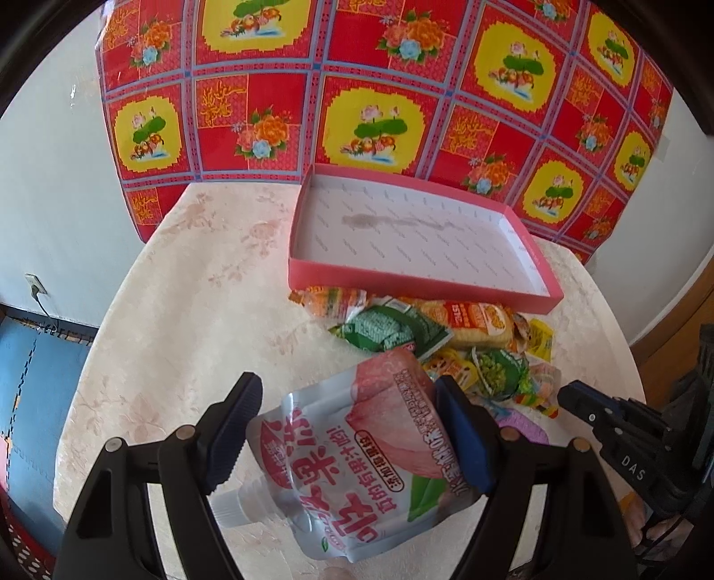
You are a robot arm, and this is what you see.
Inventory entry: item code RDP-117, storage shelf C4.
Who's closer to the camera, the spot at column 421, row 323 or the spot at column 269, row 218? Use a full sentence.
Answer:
In the comparison between the spot at column 421, row 323 and the spot at column 269, row 218, the closer to the camera is the spot at column 421, row 323.
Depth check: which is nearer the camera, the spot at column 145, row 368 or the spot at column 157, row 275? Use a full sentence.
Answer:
Of the spot at column 145, row 368 and the spot at column 157, row 275, the one in front from the camera's view is the spot at column 145, row 368.
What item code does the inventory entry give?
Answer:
RDP-117
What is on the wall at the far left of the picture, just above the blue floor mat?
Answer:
A power outlet with a plug in it
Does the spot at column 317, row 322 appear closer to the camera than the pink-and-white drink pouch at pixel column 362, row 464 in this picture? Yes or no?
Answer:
No
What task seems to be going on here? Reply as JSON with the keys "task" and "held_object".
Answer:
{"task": "picking up packaged snacks, possibly to put them in the box", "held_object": "pink and white spouted pouch"}
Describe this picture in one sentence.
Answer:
A black gripper holds a pink and white spouted pouch above a table with a pale floral cover, where a pile of packaged snacks lies in front of an open pink-rimmed box and a red patterned cloth hangs behind.
